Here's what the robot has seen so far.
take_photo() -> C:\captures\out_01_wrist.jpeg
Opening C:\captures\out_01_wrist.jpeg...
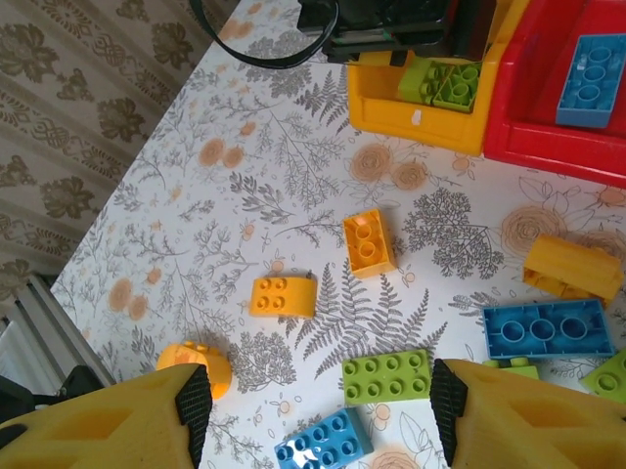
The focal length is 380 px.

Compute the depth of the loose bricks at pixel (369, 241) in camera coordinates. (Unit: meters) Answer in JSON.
{"answer_m": 0.300}

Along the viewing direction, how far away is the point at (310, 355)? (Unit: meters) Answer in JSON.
{"answer_m": 0.311}

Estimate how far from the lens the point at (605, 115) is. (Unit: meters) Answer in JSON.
{"answer_m": 0.249}

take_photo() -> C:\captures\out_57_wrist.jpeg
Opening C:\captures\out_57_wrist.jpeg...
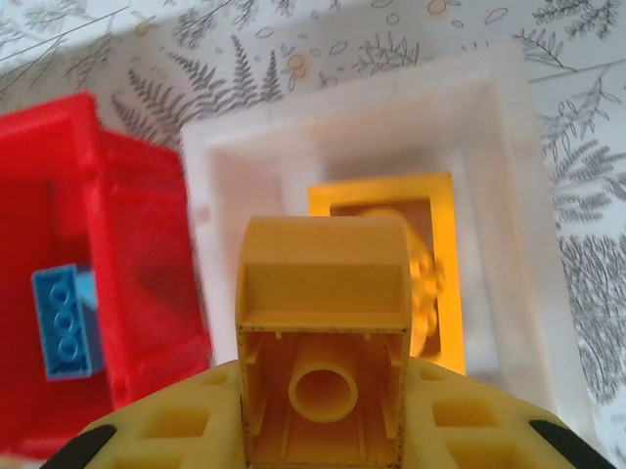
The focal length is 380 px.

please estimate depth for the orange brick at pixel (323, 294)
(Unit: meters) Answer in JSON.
{"answer_m": 0.069}

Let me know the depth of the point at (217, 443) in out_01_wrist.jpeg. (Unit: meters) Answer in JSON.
{"answer_m": 0.320}

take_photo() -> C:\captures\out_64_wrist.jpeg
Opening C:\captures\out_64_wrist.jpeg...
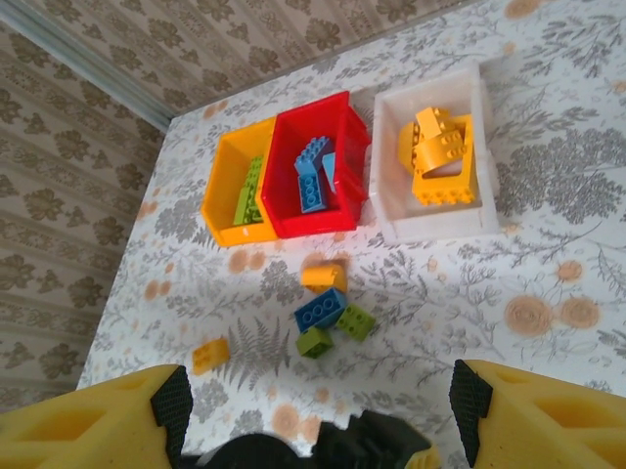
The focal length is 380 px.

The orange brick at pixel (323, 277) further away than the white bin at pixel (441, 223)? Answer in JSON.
{"answer": true}

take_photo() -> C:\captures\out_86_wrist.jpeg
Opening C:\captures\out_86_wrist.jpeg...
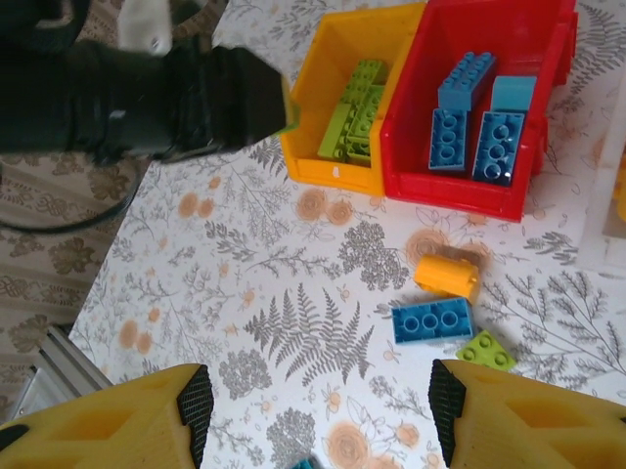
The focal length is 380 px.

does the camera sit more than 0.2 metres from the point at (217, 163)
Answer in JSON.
{"answer": true}

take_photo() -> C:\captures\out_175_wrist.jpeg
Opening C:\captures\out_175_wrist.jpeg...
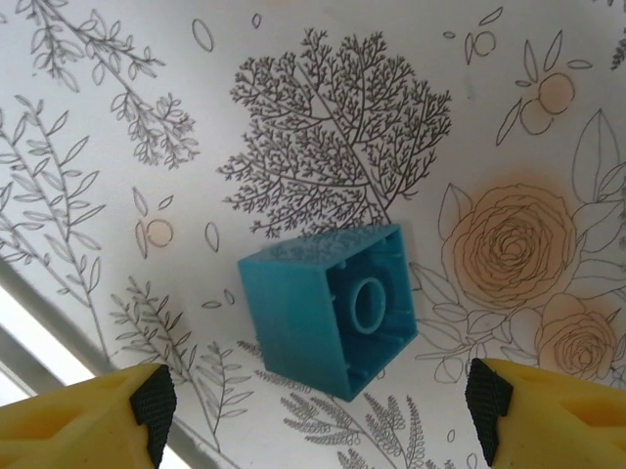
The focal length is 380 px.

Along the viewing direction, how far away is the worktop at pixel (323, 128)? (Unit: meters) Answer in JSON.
{"answer_m": 0.101}

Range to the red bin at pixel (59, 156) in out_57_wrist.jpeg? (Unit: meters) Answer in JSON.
{"answer_m": 0.196}

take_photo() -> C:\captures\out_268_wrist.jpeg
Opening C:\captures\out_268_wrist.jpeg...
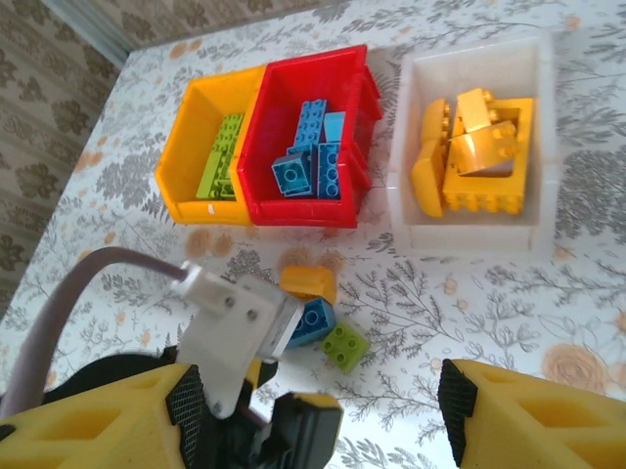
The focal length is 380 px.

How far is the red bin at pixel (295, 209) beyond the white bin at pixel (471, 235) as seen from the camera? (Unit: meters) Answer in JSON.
{"answer_m": 0.084}

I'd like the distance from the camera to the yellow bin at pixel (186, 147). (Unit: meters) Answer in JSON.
{"answer_m": 0.475}

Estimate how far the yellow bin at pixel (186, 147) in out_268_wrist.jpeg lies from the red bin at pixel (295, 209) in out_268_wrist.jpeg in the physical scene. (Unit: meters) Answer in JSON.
{"answer_m": 0.185}

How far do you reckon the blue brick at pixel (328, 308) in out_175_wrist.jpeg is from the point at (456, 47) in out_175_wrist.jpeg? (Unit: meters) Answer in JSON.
{"answer_m": 0.075}

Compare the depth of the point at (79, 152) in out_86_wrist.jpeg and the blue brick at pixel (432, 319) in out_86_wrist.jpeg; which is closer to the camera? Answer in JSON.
{"answer": "point at (79, 152) in out_86_wrist.jpeg"}

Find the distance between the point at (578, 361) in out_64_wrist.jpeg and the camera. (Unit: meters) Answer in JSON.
{"answer_m": 0.322}

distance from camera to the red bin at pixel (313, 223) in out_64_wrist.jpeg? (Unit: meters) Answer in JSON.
{"answer_m": 0.495}

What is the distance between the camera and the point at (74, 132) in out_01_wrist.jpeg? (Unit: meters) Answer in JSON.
{"answer_m": 0.536}

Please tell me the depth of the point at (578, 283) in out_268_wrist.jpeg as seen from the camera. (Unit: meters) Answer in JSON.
{"answer_m": 0.296}

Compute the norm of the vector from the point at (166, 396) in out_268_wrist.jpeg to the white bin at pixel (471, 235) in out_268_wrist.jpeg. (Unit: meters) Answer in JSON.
{"answer_m": 0.278}

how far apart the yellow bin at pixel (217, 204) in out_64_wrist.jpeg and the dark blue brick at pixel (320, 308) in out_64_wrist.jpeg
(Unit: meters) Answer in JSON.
{"answer_m": 0.245}

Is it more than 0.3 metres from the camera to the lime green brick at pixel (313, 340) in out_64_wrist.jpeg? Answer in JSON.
{"answer": true}

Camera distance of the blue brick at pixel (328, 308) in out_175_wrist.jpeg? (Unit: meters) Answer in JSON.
{"answer_m": 0.080}

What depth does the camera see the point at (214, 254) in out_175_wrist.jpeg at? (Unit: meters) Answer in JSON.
{"answer_m": 0.106}

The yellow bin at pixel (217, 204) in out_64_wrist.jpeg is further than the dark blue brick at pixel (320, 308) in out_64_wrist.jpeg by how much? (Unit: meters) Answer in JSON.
{"answer_m": 0.126}

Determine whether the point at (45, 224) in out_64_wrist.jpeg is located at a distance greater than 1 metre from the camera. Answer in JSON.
{"answer": false}

